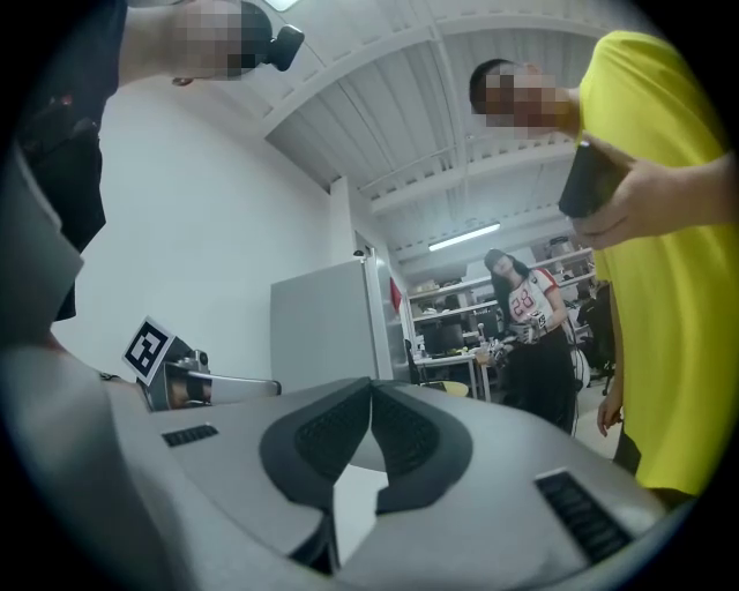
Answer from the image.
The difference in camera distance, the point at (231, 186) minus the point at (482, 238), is -8.0 feet.
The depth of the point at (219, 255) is 2.3 feet.
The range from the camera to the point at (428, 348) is 8.9 feet.
